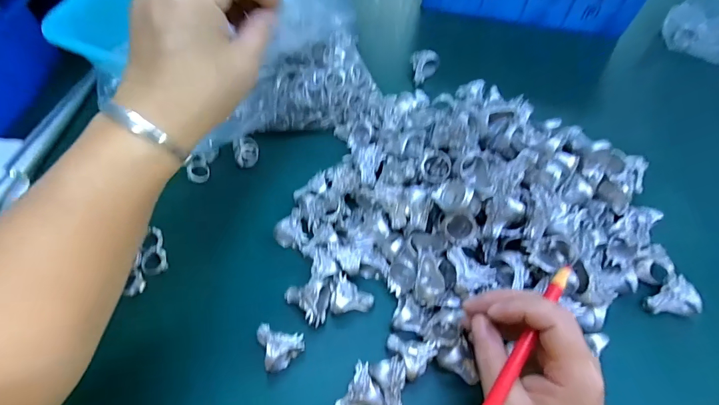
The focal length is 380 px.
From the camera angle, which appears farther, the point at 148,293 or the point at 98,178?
the point at 148,293

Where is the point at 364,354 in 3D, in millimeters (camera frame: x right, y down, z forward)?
(4, 122, 310)

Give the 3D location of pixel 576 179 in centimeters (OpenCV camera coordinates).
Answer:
(17.6, -1.9, 31.1)

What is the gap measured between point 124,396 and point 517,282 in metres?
0.315

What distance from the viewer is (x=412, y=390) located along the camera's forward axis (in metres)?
0.298

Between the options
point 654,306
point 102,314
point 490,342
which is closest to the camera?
point 102,314

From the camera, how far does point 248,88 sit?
0.225 m

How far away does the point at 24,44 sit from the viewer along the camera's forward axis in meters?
0.422

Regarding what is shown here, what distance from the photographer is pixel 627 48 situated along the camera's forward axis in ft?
1.700

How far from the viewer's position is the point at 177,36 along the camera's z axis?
0.624 feet

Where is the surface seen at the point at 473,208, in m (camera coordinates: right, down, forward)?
(0.093, 0.005, 0.311)

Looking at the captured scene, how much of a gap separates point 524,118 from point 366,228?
0.557 feet

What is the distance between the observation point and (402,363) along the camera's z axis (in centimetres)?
28.9

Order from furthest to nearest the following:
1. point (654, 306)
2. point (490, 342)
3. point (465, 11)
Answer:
1. point (465, 11)
2. point (654, 306)
3. point (490, 342)

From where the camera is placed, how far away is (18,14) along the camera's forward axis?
0.416 metres

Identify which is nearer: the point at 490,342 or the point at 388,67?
the point at 490,342

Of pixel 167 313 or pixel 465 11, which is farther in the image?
pixel 465 11

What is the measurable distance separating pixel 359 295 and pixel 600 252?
210 millimetres

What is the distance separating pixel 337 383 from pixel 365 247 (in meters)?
0.110

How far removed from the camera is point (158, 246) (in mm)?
354

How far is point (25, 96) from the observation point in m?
0.435

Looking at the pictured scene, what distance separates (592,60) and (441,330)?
17.59 inches

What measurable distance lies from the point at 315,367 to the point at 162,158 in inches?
7.72
